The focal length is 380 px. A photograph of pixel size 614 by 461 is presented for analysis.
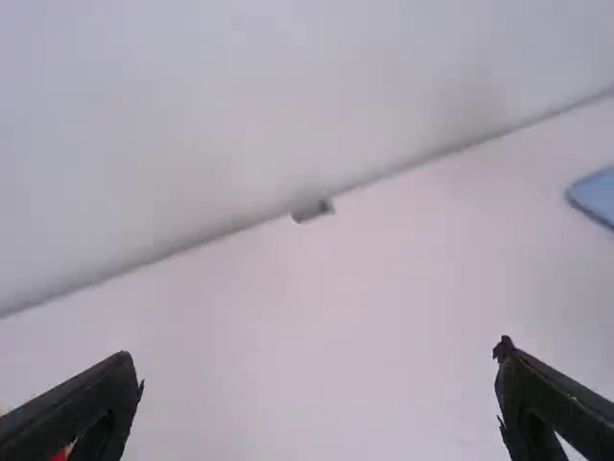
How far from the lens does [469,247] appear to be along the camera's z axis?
507 millimetres

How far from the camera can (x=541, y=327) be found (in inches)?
16.43

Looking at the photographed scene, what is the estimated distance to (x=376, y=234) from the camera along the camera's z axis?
534mm

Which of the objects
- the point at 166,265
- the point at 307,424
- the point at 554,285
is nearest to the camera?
the point at 307,424

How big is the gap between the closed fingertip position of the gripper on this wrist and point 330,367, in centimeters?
32.6

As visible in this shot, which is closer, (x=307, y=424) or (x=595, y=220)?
(x=307, y=424)

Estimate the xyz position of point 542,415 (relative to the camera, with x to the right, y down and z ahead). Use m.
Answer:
(0.046, 0.037, 0.076)

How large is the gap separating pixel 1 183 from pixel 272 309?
334mm

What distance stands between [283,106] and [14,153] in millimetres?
310

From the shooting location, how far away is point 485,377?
38.3 centimetres

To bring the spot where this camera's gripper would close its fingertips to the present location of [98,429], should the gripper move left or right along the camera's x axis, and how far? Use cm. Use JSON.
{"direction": "left", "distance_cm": 4.8}

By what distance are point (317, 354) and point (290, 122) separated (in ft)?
1.02

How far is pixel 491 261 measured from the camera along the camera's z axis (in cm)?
48.7

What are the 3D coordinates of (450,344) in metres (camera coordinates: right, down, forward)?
(0.149, 0.121, 0.411)

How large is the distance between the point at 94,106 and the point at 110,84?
31mm

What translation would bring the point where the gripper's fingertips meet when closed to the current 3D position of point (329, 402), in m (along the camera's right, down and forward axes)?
(0.014, 0.136, 0.281)

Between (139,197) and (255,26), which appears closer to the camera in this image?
(255,26)

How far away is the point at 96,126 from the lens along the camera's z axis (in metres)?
0.42

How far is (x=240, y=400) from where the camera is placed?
0.38 metres

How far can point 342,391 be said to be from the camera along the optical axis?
1.258 feet

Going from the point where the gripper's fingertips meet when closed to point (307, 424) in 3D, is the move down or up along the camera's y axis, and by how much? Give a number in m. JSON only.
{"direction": "down", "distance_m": 0.151}

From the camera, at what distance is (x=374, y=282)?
0.48 meters

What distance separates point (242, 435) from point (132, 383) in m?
0.31

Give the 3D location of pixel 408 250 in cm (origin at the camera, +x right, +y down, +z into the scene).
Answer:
(12.6, 2.2, 50.9)

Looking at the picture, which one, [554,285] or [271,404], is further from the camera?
[554,285]

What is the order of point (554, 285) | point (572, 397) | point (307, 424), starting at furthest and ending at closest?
point (554, 285)
point (307, 424)
point (572, 397)

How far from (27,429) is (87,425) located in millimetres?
16
